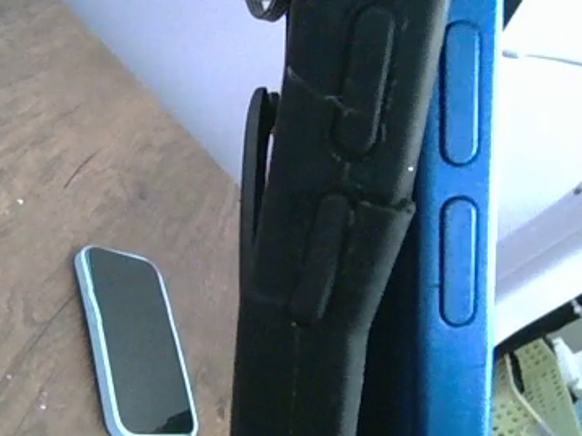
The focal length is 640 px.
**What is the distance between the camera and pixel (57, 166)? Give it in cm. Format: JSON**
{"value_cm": 51}

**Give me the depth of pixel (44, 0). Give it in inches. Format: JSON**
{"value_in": 25}

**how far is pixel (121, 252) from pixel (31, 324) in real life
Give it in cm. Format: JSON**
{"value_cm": 11}

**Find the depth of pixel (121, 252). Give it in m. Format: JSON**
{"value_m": 0.49}

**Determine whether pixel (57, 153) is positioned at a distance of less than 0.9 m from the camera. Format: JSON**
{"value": true}

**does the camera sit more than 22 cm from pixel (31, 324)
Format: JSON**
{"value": true}

